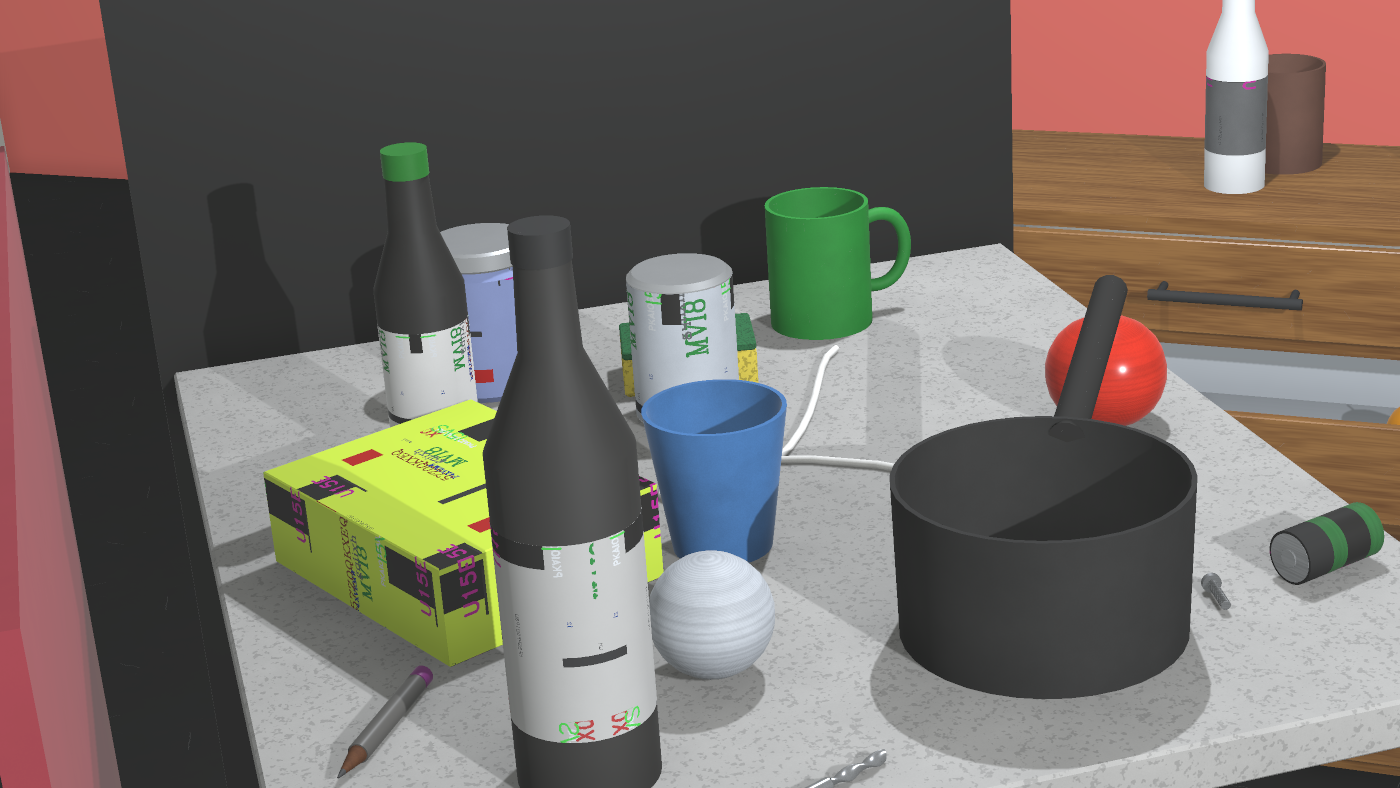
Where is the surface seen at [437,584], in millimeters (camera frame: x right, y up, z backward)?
(-148, -108, -1320)

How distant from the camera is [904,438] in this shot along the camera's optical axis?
5.244 feet

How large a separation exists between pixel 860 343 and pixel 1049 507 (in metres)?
0.396

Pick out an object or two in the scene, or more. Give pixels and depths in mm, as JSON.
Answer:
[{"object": "can", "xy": [680, 323], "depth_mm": 1594}, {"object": "ball", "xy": [711, 615], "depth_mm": 1266}]

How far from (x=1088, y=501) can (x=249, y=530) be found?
0.544 m

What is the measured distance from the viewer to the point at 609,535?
3.736 feet

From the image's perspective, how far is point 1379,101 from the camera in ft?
12.427

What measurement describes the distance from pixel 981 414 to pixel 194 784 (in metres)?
1.263

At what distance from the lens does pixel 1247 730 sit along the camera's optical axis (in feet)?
4.005

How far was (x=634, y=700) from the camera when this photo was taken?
3.868ft

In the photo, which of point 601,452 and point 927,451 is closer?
point 601,452

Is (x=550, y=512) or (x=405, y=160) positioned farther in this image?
(x=405, y=160)

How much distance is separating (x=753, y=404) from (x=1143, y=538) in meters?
0.309

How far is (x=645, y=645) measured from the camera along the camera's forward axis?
118.0 cm

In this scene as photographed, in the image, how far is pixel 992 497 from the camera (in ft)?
4.572

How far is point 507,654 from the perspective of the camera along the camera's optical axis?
1180mm

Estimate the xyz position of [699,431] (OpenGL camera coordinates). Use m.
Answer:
(0.000, -0.024, -1.472)

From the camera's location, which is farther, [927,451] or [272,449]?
[272,449]
